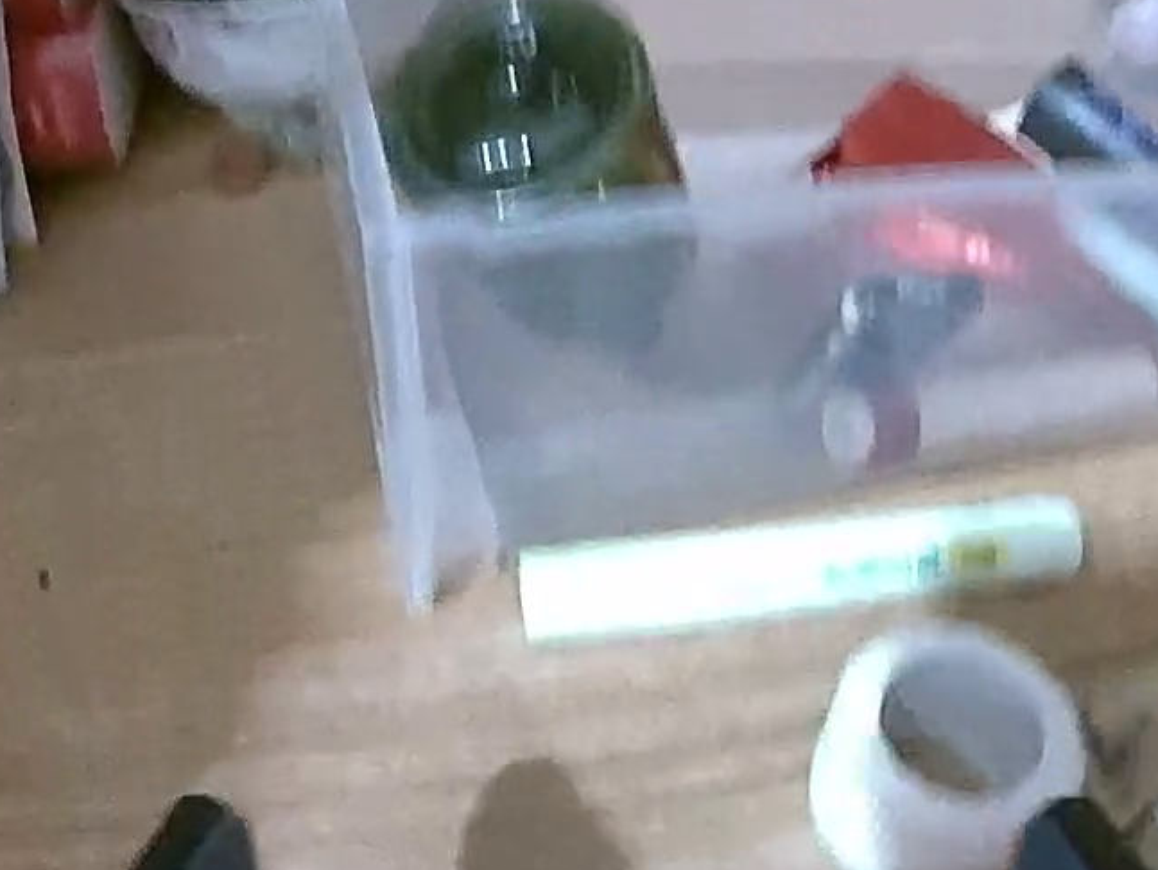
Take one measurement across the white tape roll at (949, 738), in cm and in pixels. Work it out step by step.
Physical size ≈ 4.3 cm
Edges: (840, 866), (1026, 655)
Size in the image = √((1026 − 840)² + (866 − 655)²) = 281 px
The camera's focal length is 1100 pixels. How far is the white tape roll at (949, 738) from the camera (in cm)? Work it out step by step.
Depth = focal length × physical size ÷ size in the image = 1100 × 4.3 ÷ 281 = 16.8 cm
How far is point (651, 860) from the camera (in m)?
0.164
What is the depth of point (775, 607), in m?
0.190
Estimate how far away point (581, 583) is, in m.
0.183
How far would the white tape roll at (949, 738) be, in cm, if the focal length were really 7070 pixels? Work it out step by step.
Depth = focal length × physical size ÷ size in the image = 7070 × 4.3 ÷ 281 = 108.2 cm
